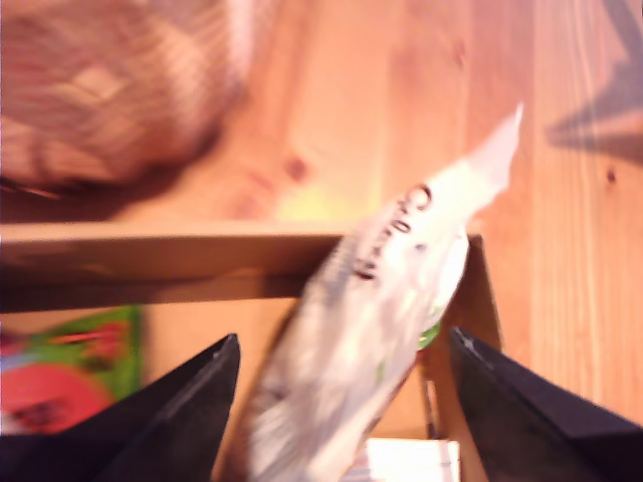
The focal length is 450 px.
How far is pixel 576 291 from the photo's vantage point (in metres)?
0.237

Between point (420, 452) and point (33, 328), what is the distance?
0.160 metres

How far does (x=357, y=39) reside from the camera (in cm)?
24.9

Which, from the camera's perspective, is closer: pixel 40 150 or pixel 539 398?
pixel 539 398

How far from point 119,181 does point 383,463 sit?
0.159m

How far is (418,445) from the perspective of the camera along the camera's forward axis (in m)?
0.190

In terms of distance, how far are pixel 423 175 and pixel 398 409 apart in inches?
4.54

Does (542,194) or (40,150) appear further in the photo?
(542,194)

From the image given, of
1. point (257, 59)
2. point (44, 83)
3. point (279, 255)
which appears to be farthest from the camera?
point (257, 59)

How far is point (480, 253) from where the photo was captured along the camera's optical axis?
0.167 meters

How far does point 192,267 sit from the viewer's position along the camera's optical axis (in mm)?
176

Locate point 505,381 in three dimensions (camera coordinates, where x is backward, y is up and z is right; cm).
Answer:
(-9.8, -2.9, 3.8)

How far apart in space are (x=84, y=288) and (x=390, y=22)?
208 mm

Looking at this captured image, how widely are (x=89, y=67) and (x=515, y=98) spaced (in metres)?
0.222

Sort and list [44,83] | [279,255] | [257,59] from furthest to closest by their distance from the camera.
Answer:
[257,59], [279,255], [44,83]

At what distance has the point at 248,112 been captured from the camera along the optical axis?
22.3 cm

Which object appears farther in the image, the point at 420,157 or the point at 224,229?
the point at 420,157

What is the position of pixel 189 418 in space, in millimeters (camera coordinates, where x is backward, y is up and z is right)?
(-98, -37, -30)

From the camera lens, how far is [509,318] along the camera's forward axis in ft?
0.735

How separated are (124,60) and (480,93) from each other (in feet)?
0.629

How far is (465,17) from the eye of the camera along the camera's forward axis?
0.884ft

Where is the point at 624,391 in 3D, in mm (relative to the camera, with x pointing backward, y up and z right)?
(-227, -72, 148)

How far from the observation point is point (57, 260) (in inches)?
5.85
